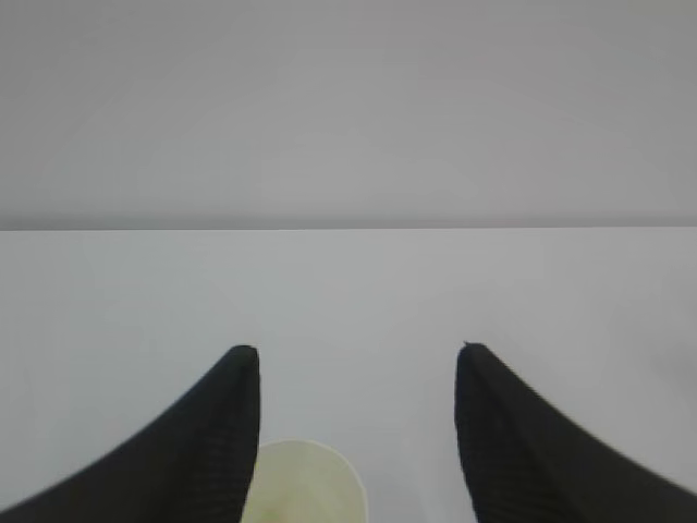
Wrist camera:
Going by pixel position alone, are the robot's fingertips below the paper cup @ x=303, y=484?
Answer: no
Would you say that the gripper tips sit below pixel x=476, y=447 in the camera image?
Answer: no
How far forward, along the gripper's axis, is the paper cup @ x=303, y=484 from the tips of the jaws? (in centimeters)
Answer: 11.1
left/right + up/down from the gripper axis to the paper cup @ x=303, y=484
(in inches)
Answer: 1.0 to the left and 5.5 down
